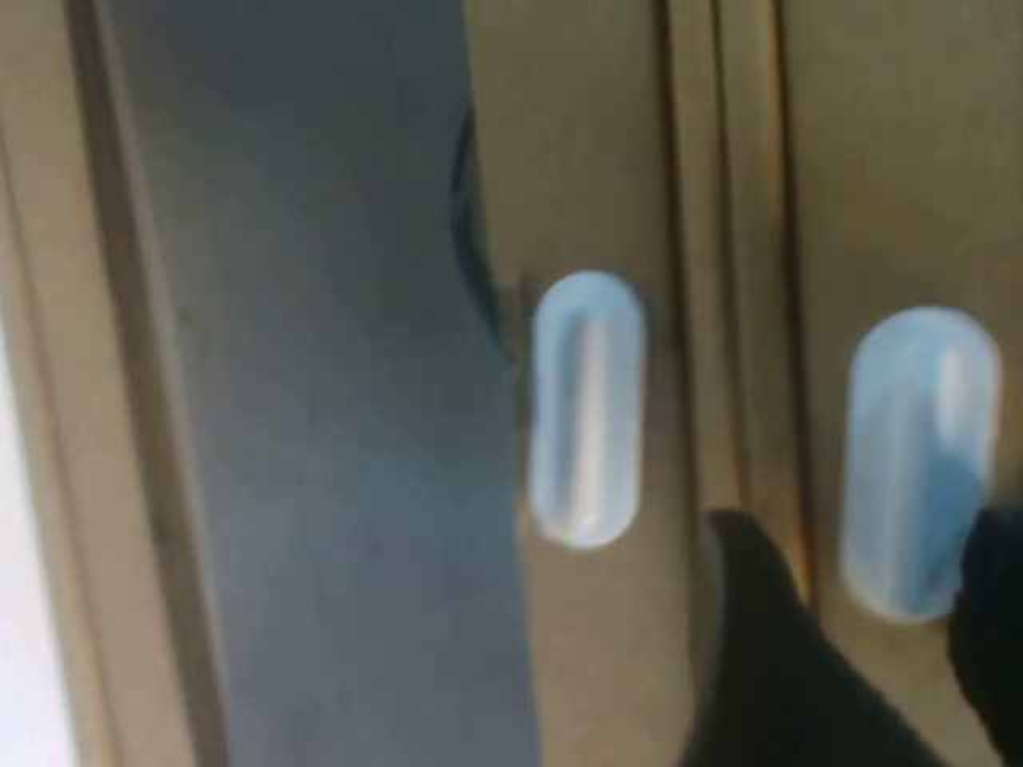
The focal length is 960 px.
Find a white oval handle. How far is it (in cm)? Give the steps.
Location: (587, 323)
Edge pixels: (584, 547), (591, 272)
Apparent span = sqrt((591 - 584)^2 + (547 - 272)^2) = 275 px
Actual span: about 3.9 cm
Depth = focal length * actual span / apparent span = 960 * 3.9 / 275 = 13.6 cm
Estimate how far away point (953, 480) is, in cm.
11.4
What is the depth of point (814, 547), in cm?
12.4
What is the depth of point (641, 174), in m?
0.13
